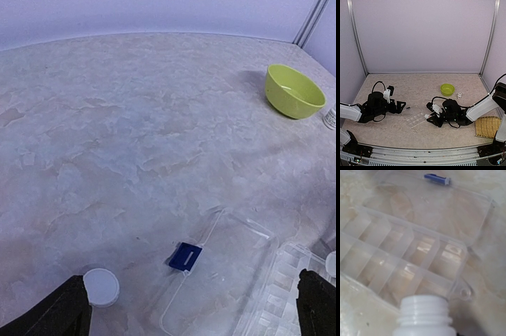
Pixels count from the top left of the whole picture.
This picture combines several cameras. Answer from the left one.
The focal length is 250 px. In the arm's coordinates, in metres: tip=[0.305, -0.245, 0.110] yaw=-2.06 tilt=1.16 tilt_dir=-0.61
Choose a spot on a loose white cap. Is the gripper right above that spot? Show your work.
Loose white cap: at (100, 286)
Where the gripper would land: (158, 313)
Gap right in the image: about -0.045 m
Gap up in the image: about 0.015 m
Image right, in the arm's axes = (cos(yaw), sin(yaw)) = (cos(-2.06), sin(-2.06)) = (-0.470, -0.883)
Image up, in the arm's axes = (-sin(yaw), cos(yaw)) = (0.883, -0.470)
Move = gap right * image right + gap up * image up = -0.045 * (-0.470, -0.883) + 0.015 * (0.883, -0.470) = (0.034, 0.033) m
Target = tip + move = (0.305, -0.245) + (0.034, 0.033) = (0.339, -0.212) m
Length of the move = sqrt(0.034^2 + 0.033^2) = 0.047 m
Lined up (within 0.02 m)? 0.047 >= 0.02, so no
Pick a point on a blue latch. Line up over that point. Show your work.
Blue latch: at (184, 256)
Where the gripper would land: (158, 313)
Gap right in the image: about 0.020 m
Gap up in the image: about 0.049 m
Image right, in the arm's axes = (cos(yaw), sin(yaw)) = (cos(-2.06), sin(-2.06)) = (-0.470, -0.883)
Image up, in the arm's axes = (-sin(yaw), cos(yaw)) = (0.883, -0.470)
Move = gap right * image right + gap up * image up = 0.020 * (-0.470, -0.883) + 0.049 * (0.883, -0.470) = (0.034, -0.041) m
Target = tip + move = (0.305, -0.245) + (0.034, -0.041) = (0.339, -0.286) m
Length of the move = sqrt(0.034^2 + (-0.041)^2) = 0.053 m
Lined up to begin with (within 0.02 m)? 0.053 >= 0.02, so no
